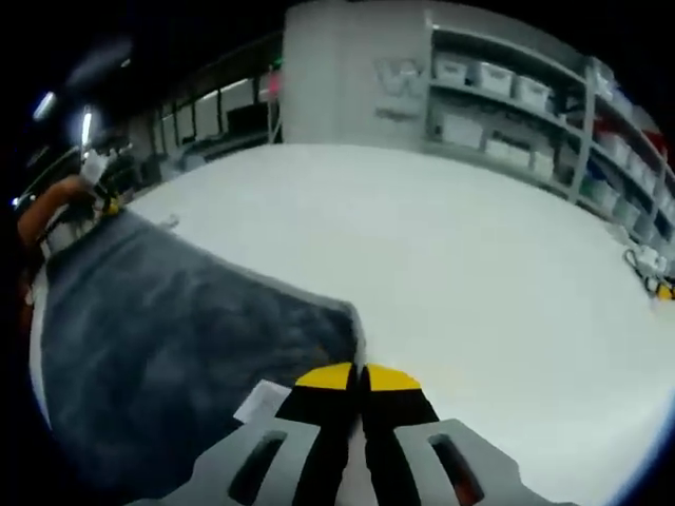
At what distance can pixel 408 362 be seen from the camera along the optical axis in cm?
12.5

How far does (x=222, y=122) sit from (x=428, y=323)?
4.634m

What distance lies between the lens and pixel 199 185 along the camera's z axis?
442 millimetres

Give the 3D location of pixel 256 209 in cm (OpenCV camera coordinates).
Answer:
(-13.6, -7.8, 29.8)

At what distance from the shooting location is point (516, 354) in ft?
0.395

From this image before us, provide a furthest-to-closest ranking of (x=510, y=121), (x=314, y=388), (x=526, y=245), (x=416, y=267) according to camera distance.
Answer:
(x=510, y=121) > (x=526, y=245) > (x=416, y=267) > (x=314, y=388)

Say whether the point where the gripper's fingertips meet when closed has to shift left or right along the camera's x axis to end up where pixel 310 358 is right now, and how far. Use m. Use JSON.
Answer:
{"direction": "left", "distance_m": 0.035}

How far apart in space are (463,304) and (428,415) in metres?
0.121

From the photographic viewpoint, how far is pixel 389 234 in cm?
24.4

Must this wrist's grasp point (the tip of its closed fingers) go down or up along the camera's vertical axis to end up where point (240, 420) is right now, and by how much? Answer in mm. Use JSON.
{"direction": "down", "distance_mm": 24}

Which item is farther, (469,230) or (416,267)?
(469,230)

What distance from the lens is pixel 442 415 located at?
0.095 m

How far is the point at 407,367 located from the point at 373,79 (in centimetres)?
260.3

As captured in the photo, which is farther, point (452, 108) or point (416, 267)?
point (452, 108)

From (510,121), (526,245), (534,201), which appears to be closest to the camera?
(526,245)

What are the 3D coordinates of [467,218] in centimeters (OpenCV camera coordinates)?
(17.0, -6.5, 29.1)

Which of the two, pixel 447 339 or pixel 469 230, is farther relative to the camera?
pixel 469 230

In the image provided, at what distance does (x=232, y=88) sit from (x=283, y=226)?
168.85 inches

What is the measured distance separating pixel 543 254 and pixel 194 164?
2.459 meters

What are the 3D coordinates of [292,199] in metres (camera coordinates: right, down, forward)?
(-0.089, -0.097, 0.324)

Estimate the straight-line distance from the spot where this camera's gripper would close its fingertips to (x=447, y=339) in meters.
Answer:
0.056

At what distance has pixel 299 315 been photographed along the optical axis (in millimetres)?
144

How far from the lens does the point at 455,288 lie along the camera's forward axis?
17.8cm

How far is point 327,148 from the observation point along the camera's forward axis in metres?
0.742

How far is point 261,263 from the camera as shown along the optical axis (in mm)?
200

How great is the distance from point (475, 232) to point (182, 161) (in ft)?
8.209

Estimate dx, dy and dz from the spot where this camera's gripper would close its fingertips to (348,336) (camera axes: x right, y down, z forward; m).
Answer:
(-0.013, -0.009, 0.007)
